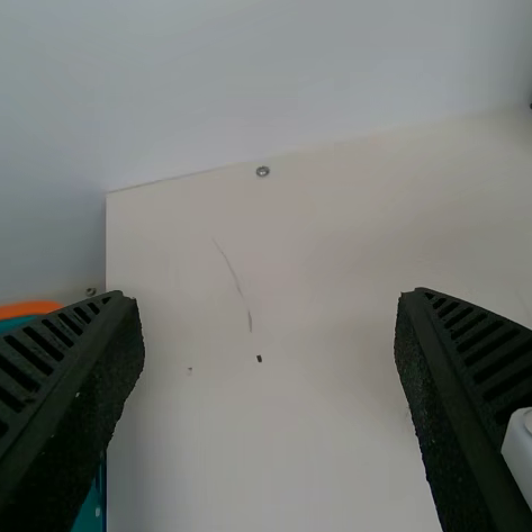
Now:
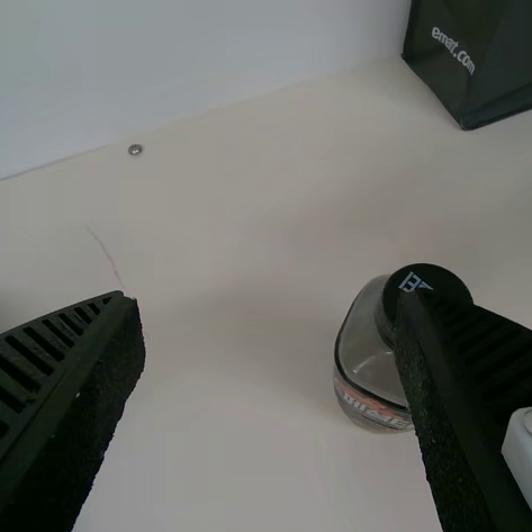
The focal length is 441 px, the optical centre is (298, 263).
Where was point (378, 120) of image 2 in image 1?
[504, 168]
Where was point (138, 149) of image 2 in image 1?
[266, 170]
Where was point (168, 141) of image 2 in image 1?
[294, 166]
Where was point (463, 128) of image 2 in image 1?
out of view
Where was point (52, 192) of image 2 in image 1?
[183, 203]
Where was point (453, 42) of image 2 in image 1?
out of view
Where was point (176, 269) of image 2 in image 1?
[296, 292]
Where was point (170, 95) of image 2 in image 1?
[304, 124]
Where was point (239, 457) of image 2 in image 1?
[348, 489]
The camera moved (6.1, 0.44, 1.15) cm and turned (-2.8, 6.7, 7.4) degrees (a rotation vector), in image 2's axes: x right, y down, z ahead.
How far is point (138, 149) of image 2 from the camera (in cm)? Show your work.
In image 1: (266, 170)
Lens distortion: small
Corrected for the turn = (266, 170) rotated by (2.8, -6.7, -7.4) degrees = (199, 154)
Parallax in x = 199 − 138 = 61 px
Pixels from centre = 199 − 298 = -99 px
Depth = (focal length × move right − pixels from centre × move ahead) / parallax = (441 × 6.1 − (-99) × 1.15) / 61 = (2690.1 − (-113.85)) / 61 = 2803.95 / 61 = 46.0 cm
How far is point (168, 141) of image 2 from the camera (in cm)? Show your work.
In image 1: (294, 166)
Lens distortion: small
Corrected for the turn = (294, 166) rotated by (2.8, -6.7, -7.4) degrees = (228, 147)
Parallax in x = 228 − 168 = 60 px
Pixels from centre = 228 − 298 = -70 px
Depth = (focal length × move right − pixels from centre × move ahead) / parallax = (441 × 6.1 − (-70) × 1.15) / 60 = (2690.1 − (-80.5)) / 60 = 2770.6 / 60 = 46.2 cm
